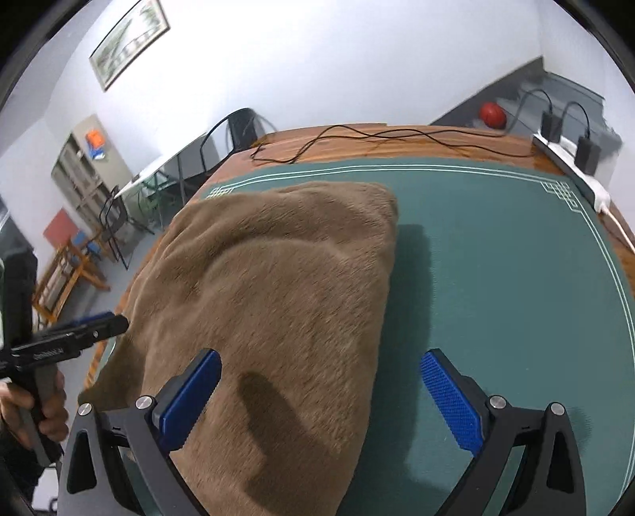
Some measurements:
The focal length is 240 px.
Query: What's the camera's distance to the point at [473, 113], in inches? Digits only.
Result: 48.1
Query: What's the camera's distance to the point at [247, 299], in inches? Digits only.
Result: 5.5
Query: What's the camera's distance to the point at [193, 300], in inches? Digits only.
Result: 6.0
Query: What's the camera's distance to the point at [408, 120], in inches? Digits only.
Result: 56.2
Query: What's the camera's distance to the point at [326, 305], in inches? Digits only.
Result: 5.3
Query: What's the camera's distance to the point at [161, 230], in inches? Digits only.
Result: 85.8
